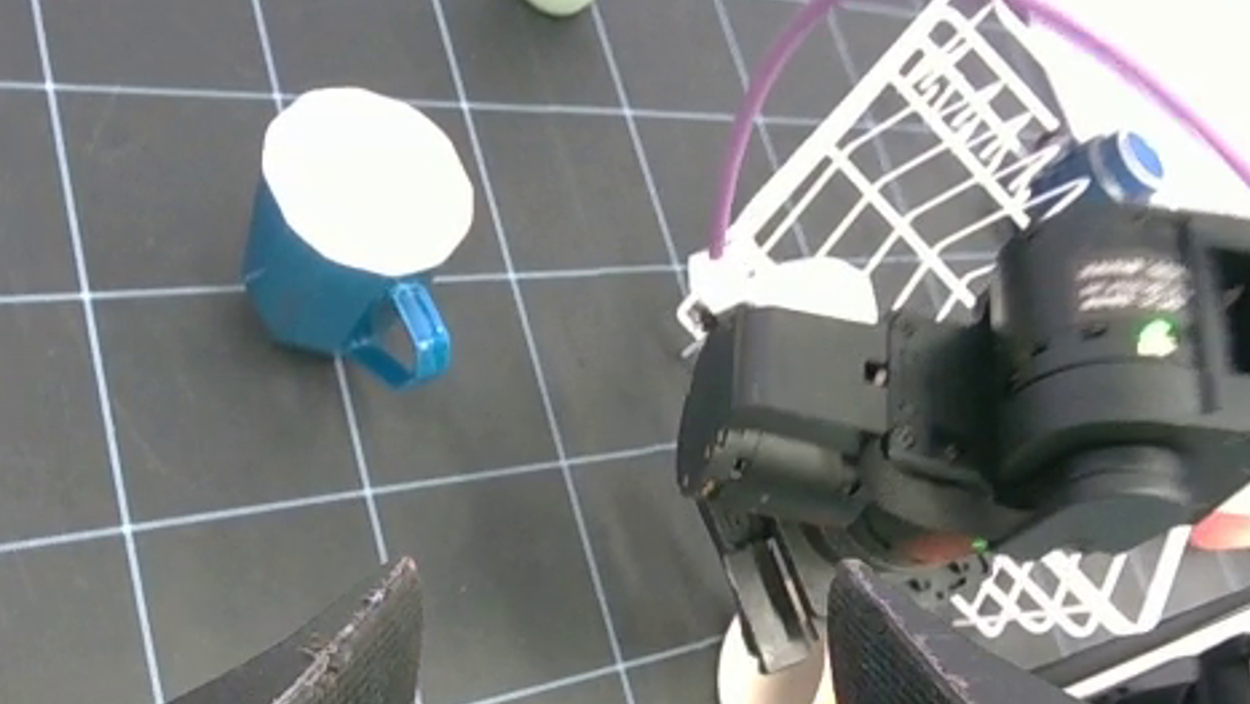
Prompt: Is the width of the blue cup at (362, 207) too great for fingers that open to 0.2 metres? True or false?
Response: false

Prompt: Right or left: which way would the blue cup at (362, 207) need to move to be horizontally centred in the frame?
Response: right

